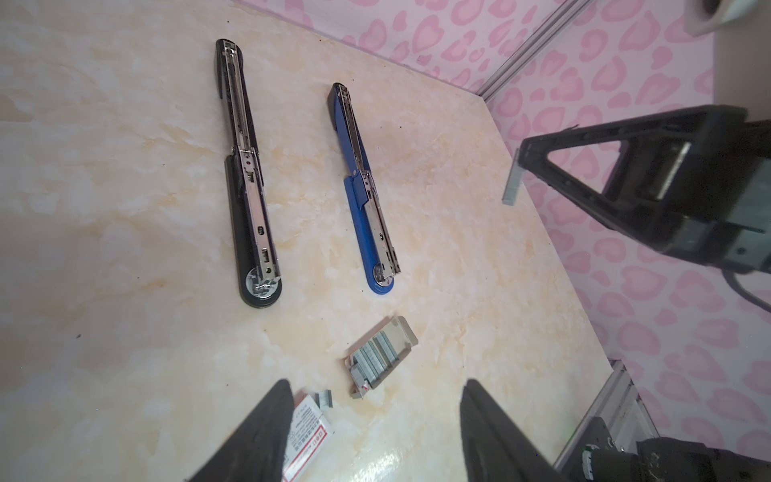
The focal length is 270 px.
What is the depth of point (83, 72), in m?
0.246
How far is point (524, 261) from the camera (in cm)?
55.3
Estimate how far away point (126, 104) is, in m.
0.255
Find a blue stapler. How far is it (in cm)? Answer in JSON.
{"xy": [378, 255], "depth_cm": 32.6}
